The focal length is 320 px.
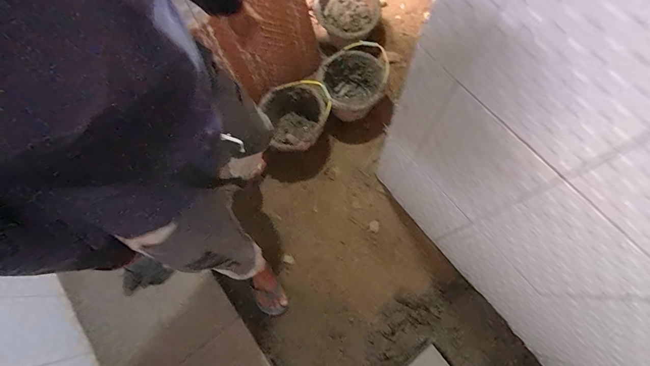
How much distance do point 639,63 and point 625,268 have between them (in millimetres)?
400

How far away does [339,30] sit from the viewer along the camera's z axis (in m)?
1.53

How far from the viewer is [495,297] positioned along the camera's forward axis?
118.1 cm

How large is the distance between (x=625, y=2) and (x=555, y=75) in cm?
11.7

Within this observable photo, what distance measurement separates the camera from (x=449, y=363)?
1203 mm

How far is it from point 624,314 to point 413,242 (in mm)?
740

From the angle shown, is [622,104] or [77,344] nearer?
[622,104]

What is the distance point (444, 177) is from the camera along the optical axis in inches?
36.19

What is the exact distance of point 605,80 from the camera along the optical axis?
413 millimetres

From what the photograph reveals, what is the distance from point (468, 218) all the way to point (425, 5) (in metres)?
1.33

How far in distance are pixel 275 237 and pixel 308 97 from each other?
2.053ft

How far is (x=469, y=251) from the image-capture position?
111.8 cm

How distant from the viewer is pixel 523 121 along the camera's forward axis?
1.841ft

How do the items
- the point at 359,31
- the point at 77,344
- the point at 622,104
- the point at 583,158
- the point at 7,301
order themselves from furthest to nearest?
1. the point at 359,31
2. the point at 77,344
3. the point at 7,301
4. the point at 583,158
5. the point at 622,104

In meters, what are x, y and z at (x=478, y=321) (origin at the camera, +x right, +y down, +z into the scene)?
(0.577, 0.523, 1.224)

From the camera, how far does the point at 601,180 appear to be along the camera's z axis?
50.8 centimetres

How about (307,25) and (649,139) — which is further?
(307,25)

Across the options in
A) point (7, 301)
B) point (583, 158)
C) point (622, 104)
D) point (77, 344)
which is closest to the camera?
point (622, 104)

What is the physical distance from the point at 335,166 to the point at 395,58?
2.203 feet

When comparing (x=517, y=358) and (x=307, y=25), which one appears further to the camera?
(x=307, y=25)

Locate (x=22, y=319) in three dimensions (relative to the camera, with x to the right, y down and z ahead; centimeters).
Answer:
(-103.2, 46.5, 110.9)

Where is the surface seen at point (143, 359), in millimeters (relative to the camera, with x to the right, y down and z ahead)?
(-741, 720, 1330)

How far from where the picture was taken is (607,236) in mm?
568
